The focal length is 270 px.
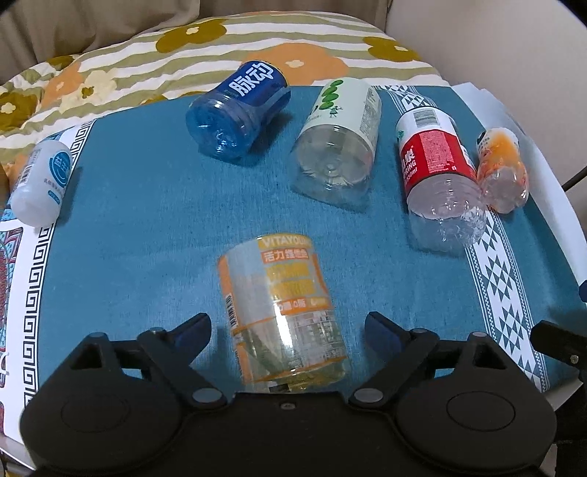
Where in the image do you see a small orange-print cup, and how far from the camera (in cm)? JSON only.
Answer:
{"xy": [503, 169], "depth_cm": 18.4}

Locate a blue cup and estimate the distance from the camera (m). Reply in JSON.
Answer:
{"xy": [237, 114], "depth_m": 0.185}

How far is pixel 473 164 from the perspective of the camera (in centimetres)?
24.4

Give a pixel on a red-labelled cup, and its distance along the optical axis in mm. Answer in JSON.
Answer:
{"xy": [438, 173], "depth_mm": 166}

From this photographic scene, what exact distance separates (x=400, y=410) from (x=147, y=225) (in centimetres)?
21.5

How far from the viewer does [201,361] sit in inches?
6.46

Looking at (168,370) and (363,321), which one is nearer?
(168,370)

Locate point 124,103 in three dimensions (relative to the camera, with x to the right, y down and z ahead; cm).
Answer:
(-44.0, -40.9, 55.7)

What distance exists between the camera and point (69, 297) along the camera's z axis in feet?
0.571

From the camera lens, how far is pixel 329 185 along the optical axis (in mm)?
209

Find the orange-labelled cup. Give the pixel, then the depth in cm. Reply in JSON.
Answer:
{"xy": [283, 317], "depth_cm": 12.0}

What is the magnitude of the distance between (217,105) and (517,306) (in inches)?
12.14

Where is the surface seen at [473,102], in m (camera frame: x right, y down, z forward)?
(0.276, -0.227, 0.292)

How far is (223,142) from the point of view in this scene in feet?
0.693

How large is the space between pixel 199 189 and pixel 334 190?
0.111 meters

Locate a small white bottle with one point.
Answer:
(40, 184)

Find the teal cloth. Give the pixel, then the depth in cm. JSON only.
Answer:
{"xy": [147, 220], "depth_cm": 20.5}

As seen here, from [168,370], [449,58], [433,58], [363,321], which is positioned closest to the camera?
[168,370]

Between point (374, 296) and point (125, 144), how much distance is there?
28.5 centimetres

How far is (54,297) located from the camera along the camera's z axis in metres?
0.172

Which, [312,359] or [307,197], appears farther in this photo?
[307,197]

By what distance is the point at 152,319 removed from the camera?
174 millimetres

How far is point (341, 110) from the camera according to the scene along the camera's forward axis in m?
0.177
